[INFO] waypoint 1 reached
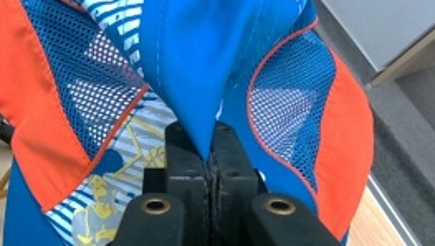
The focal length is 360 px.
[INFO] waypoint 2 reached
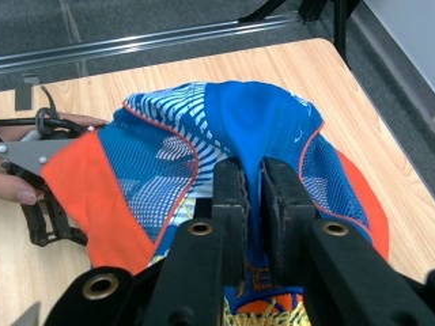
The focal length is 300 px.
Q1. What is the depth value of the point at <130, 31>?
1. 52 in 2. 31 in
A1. 1. 52 in

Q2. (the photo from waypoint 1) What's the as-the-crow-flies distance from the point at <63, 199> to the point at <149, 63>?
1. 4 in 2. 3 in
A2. 2. 3 in

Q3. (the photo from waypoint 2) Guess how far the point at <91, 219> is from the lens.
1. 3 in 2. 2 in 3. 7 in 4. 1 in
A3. 3. 7 in

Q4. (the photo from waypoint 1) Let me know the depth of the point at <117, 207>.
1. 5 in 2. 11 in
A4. 1. 5 in

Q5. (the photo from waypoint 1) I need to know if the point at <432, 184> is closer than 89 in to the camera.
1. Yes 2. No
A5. 1. Yes

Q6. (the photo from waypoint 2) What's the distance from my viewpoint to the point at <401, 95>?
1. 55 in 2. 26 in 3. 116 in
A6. 1. 55 in

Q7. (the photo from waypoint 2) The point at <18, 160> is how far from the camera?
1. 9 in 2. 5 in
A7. 1. 9 in

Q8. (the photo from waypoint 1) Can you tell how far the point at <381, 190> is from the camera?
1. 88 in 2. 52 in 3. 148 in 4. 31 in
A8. 2. 52 in

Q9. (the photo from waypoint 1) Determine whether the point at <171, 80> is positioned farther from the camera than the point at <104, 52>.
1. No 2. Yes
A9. 1. No

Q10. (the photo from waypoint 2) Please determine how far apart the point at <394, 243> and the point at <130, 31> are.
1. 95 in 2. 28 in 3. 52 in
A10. 3. 52 in

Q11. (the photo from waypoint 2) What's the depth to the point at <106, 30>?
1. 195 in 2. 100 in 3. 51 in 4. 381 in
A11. 3. 51 in

